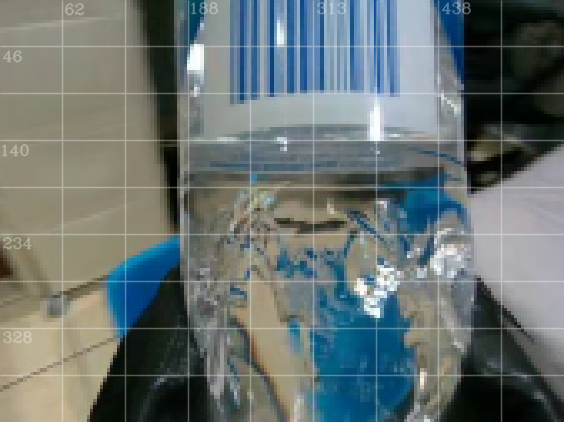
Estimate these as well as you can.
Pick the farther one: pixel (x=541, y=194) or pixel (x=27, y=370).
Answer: pixel (x=27, y=370)
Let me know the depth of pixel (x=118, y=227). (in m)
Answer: 0.87
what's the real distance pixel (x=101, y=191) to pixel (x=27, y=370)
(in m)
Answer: 0.38
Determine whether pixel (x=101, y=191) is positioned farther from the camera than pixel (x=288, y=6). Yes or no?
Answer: yes
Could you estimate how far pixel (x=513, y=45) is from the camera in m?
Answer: 0.84
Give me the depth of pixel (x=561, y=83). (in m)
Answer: 0.81
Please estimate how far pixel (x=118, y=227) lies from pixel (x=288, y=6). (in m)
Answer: 0.88
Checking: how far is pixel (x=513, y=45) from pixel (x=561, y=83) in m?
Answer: 0.12
